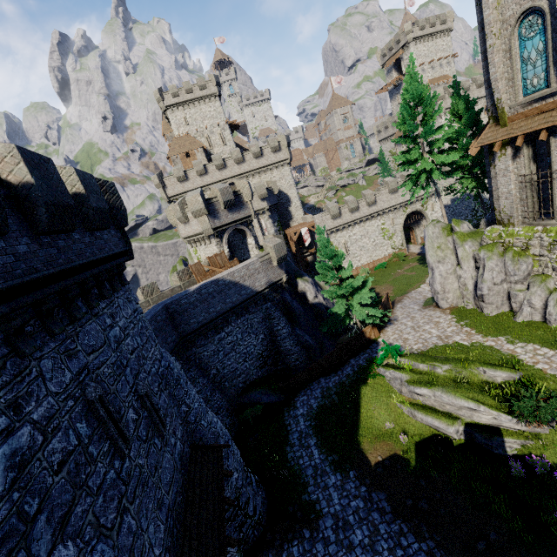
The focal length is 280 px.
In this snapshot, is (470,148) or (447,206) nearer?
(470,148)

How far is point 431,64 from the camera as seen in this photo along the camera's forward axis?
5925cm

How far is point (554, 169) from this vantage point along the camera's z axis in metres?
15.3

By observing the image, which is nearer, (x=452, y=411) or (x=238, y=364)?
(x=452, y=411)

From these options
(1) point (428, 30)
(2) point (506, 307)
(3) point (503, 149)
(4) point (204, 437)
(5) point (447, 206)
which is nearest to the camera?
(4) point (204, 437)

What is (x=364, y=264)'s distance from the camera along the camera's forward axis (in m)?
44.6

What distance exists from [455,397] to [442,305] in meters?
10.4

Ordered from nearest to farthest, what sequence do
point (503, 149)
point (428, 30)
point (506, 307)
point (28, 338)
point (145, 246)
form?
point (28, 338) → point (503, 149) → point (506, 307) → point (428, 30) → point (145, 246)

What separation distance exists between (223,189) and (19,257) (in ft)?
69.1

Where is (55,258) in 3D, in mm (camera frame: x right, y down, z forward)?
(-5188, -475, 6473)

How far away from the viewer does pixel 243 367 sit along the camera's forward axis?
22.4 m

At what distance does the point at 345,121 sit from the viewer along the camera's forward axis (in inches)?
3135

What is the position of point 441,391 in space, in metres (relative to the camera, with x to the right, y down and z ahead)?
(8.37, 5.78, 14.29)

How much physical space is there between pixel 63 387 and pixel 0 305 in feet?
7.26

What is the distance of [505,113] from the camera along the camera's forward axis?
1653 centimetres

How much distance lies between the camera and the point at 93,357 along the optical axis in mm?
7320

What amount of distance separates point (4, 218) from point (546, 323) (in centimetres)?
2401

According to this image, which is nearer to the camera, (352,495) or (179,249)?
(352,495)

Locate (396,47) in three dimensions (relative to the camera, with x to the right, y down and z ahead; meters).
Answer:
(25.64, -50.25, 60.56)

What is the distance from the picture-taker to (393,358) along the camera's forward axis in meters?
18.1

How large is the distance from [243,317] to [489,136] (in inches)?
823

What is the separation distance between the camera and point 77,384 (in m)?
6.33

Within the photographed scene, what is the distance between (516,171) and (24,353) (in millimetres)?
24252
